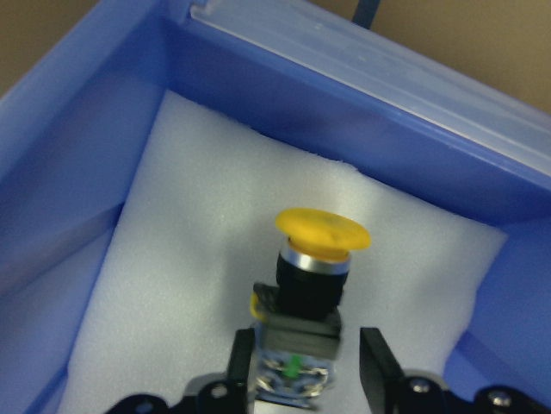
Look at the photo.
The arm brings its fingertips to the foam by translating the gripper 4.9 cm left, 4.1 cm up and 2.5 cm forward.
